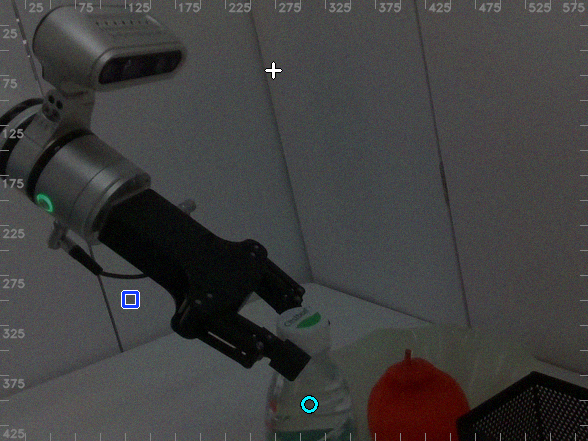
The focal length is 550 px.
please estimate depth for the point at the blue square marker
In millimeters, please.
868 millimetres
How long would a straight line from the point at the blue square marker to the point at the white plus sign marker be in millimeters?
425 millimetres
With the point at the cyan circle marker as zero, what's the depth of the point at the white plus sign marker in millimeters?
529 millimetres
